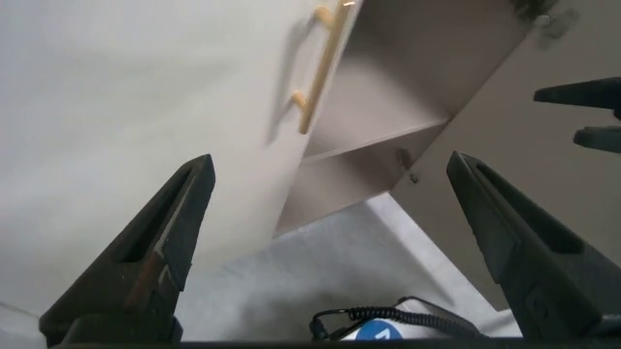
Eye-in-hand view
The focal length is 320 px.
Distance of the surface at [179, 100] from the lens (centimetres)? Roughly is fine.
28
What's the depth to the surface at [49, 43] (centimetres)? Roughly is fine.
19
What's the depth to the door at [146, 98] (centimetres)? Roughly is fine.
26
What's the distance from my viewpoint to the surface at [304, 72] (centimetres)? Roughly is fine.
32
